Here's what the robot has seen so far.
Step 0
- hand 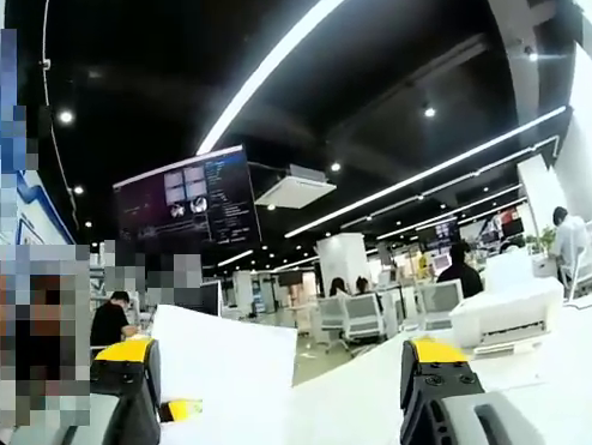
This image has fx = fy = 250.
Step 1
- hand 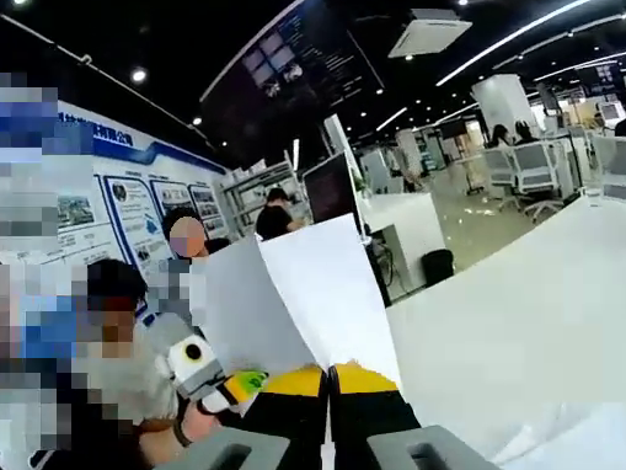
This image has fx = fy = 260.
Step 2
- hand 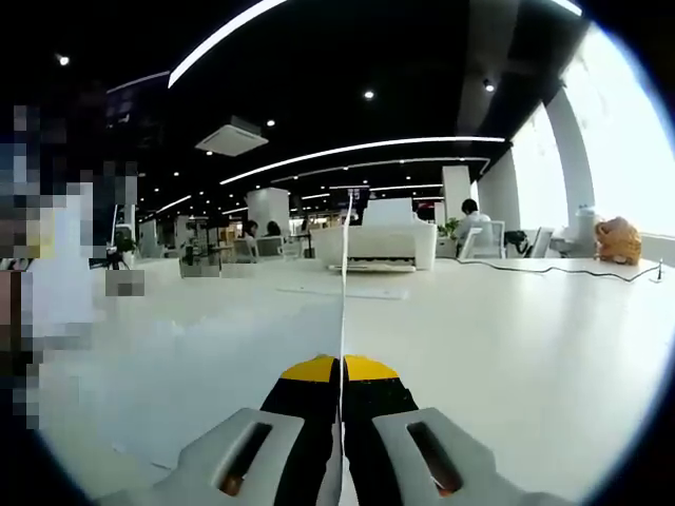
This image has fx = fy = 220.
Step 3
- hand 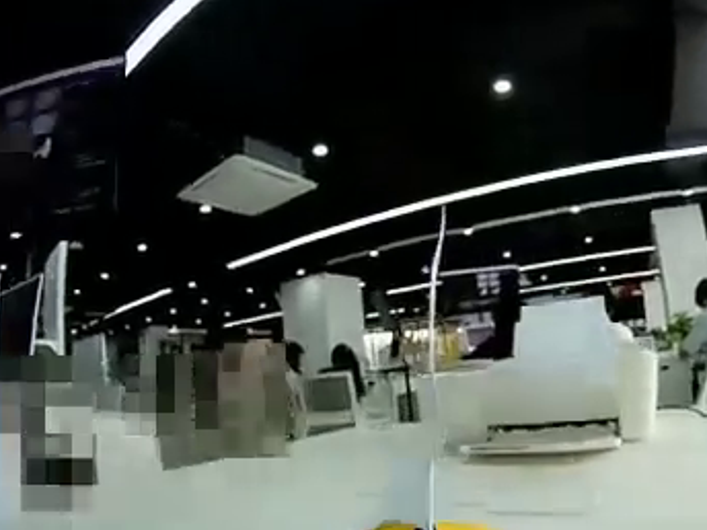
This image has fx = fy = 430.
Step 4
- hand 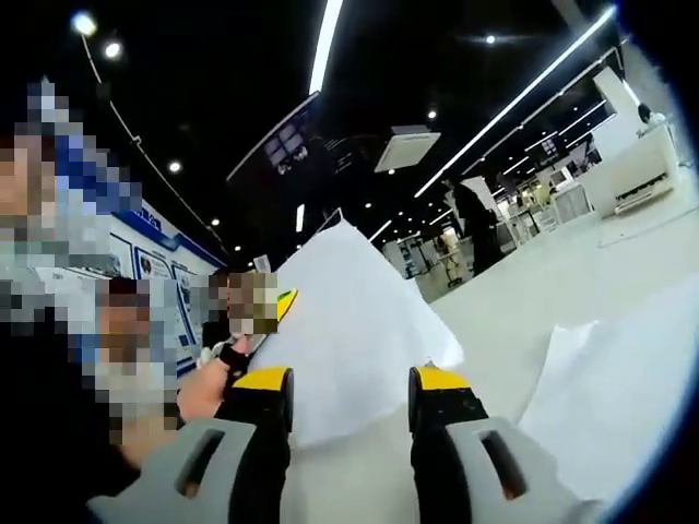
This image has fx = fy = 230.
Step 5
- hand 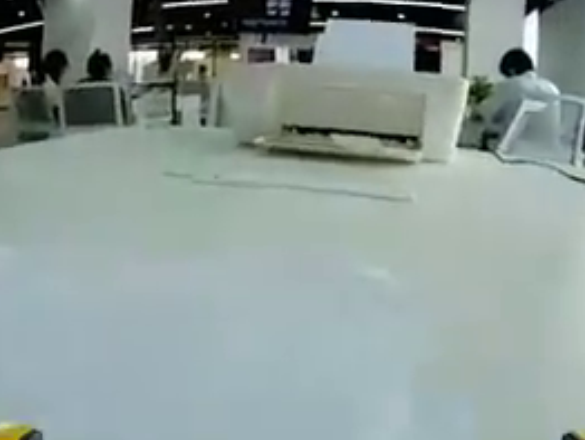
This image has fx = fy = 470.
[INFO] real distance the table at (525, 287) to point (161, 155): 58 centimetres
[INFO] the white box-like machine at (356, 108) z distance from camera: 78 centimetres
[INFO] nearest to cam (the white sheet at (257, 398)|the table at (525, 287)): The white sheet
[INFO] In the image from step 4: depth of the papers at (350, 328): 21 centimetres
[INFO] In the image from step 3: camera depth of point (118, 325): 593 centimetres
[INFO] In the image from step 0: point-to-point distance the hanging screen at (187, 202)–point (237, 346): 67 centimetres
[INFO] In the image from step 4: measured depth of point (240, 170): 88 centimetres
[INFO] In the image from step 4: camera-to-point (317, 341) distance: 22 centimetres
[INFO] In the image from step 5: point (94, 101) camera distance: 283 centimetres
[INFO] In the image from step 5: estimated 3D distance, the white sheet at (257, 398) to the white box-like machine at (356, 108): 68 centimetres
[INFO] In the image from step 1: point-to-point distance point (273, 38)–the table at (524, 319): 90 centimetres
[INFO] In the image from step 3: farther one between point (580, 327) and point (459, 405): Point (580, 327)
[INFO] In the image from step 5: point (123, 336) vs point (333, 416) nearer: Point (333, 416)
